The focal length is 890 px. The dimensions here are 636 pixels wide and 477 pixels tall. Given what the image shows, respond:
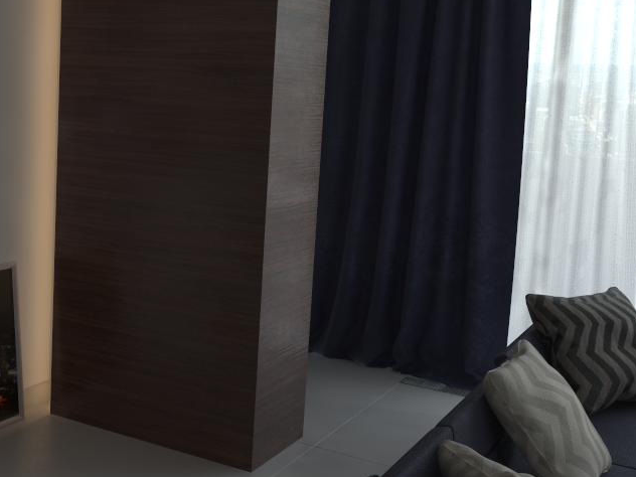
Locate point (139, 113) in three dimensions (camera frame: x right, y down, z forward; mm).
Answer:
(-726, -510, 3559)

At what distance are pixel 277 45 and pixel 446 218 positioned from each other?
70.7 inches

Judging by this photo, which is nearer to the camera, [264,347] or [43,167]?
[264,347]

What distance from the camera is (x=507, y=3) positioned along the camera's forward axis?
452 cm

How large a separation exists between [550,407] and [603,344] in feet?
3.10

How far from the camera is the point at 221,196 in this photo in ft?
11.3

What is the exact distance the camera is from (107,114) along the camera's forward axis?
3.63 m

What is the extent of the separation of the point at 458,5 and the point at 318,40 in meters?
1.31

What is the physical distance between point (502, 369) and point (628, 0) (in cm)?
241

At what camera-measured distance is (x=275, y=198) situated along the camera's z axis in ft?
11.2

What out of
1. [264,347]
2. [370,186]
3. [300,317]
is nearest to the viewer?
[264,347]

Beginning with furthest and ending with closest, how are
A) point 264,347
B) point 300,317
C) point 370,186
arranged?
point 370,186 > point 300,317 > point 264,347

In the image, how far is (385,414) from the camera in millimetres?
4296

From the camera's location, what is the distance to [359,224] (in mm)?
4943

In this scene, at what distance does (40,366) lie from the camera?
404cm

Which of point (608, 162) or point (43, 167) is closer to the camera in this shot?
point (43, 167)

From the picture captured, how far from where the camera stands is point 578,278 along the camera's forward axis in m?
4.58

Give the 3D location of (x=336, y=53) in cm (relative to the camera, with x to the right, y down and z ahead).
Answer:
(10, -102, 489)

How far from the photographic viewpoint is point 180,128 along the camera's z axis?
348 cm

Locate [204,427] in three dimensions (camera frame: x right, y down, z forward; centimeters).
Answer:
(-46, 76, 360)

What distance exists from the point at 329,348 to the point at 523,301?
3.63 feet

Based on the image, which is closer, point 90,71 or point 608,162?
point 90,71

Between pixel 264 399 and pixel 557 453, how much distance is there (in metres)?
1.26
